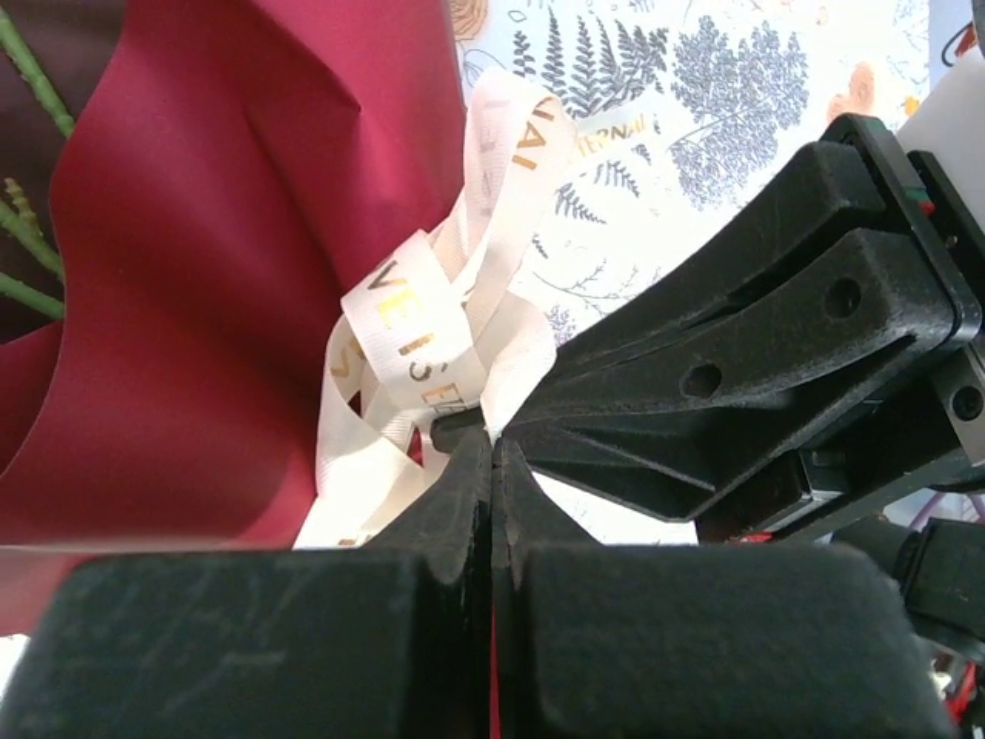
Q1. Which side should I shove the paper seen at [200, 308] from, left or right, so it slides out of the frame across the more distant side edge?
Options: right | left
A1. left

Q2. Bucketing x into two bins where bin 0 is the left half, which does the part of the paper seen at [200, 308] fall in, column 1 or column 0?
Options: column 0 | column 1
A2. column 0

